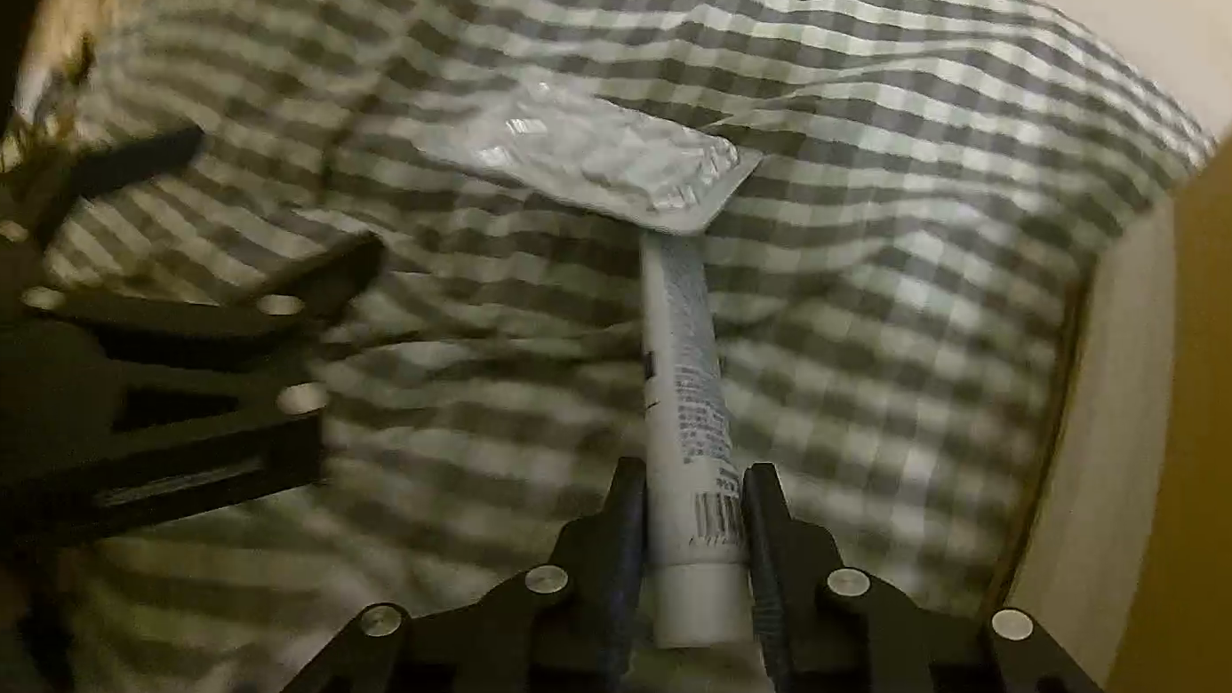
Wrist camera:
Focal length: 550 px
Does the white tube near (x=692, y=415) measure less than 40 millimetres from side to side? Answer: yep
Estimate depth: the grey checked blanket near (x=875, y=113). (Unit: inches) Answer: roughly 7.0 inches
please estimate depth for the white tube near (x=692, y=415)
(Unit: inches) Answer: roughly 4.4 inches
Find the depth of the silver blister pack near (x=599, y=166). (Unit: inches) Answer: roughly 5.8 inches
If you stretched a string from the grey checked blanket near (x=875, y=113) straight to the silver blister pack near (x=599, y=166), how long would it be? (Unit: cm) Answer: roughly 10.0 centimetres
